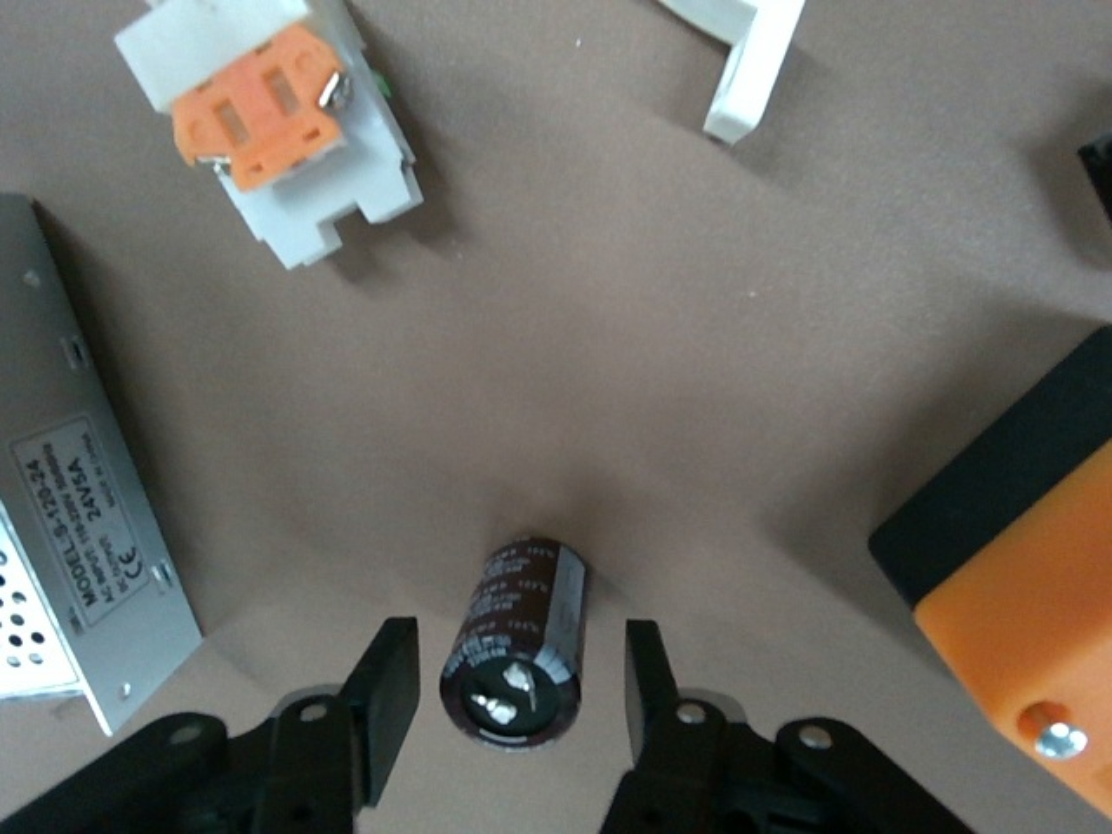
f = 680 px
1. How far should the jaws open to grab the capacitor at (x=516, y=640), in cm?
2.8 cm
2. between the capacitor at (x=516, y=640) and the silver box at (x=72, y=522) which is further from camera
the silver box
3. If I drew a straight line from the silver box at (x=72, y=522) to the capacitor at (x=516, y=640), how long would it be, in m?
0.112 m
